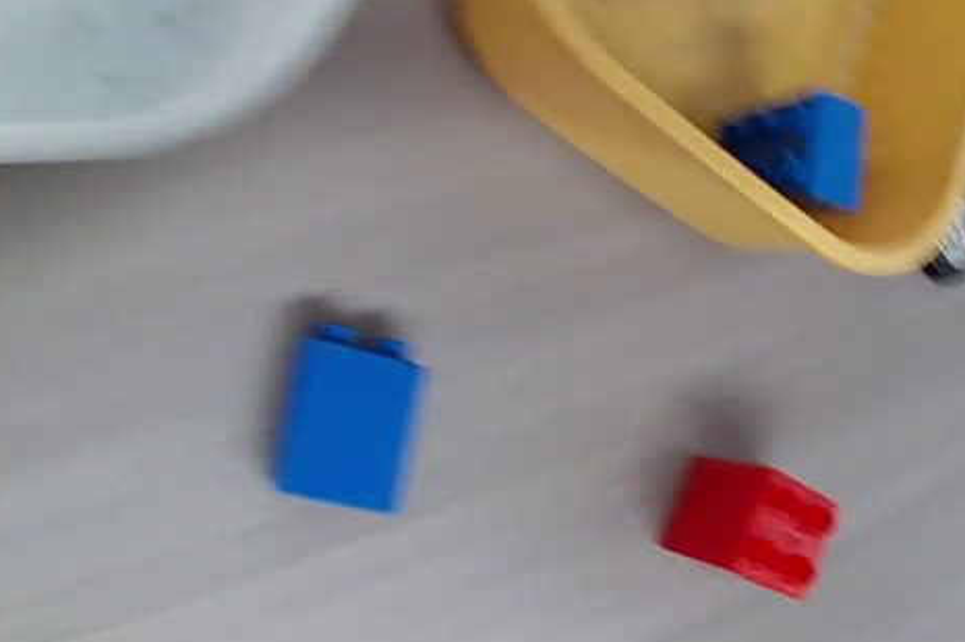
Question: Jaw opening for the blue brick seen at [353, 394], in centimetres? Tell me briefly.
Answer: To grasp the blue brick seen at [353, 394], the gripper must open about 3.2 cm.

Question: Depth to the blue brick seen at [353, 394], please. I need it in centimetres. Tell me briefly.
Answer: The blue brick seen at [353, 394] sits 20.4 cm from the camera.

